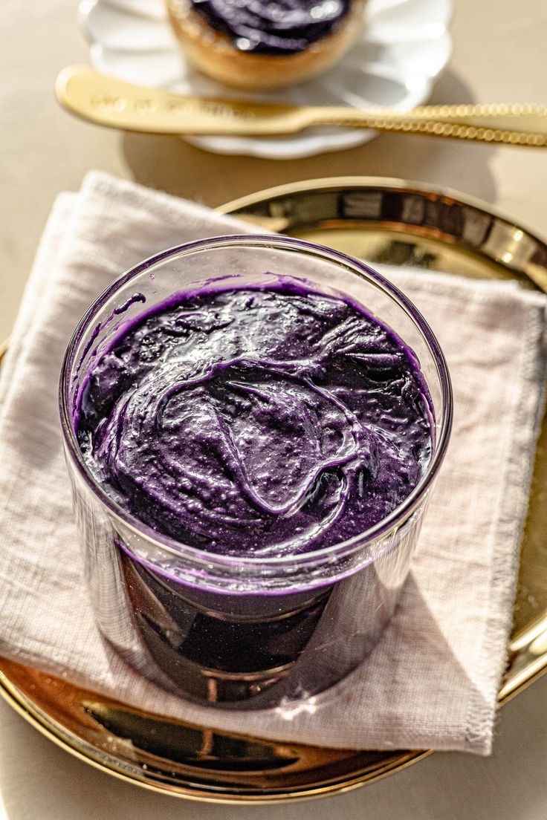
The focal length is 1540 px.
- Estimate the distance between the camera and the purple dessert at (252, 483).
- Close to 326 mm.
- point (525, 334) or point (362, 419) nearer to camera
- I'd say point (362, 419).
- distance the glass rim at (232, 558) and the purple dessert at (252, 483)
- It's about 24 mm.
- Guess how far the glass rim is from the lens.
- Approximately 307 mm.
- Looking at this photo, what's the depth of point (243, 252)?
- Roughly 370 mm.
